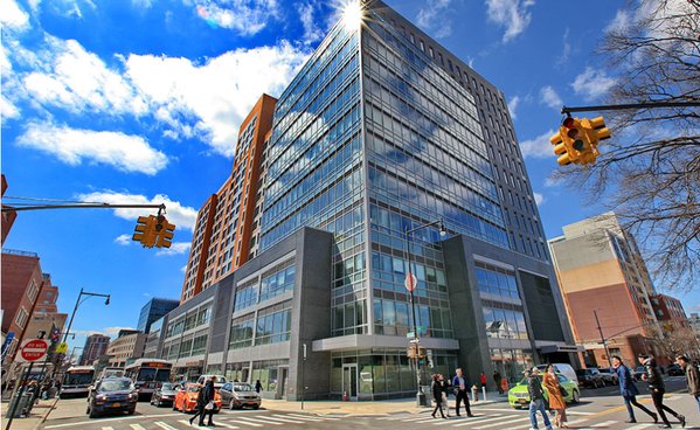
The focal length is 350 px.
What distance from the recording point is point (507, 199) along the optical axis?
48809mm

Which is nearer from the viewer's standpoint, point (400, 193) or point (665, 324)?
point (400, 193)

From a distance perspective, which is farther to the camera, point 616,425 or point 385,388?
point 385,388

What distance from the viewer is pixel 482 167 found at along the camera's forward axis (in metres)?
46.8

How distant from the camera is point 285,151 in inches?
1857

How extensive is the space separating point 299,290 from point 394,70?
26872mm

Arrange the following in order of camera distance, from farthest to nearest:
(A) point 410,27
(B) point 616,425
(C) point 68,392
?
(A) point 410,27, (C) point 68,392, (B) point 616,425

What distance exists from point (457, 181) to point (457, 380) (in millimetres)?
28732

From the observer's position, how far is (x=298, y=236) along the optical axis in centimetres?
3166

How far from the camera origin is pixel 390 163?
33211 mm

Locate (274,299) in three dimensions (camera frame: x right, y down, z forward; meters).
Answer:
(-7.22, 8.03, 32.80)

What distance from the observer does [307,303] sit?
2857cm

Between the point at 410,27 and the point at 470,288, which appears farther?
the point at 410,27

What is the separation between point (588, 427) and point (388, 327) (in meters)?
16.2

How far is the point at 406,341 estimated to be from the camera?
26.0 meters

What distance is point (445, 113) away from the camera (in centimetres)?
4473

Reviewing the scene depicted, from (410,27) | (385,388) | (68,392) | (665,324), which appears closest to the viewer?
(385,388)

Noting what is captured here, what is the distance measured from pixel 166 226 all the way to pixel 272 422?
31.3 feet

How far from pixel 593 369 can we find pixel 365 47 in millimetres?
39707

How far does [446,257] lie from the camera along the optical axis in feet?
110

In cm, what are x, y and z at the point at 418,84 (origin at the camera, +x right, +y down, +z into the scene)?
(848, -1607, 4251)

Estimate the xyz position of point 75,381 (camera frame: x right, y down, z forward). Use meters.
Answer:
(-29.98, 18.16, 37.74)

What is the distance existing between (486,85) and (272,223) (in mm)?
43712
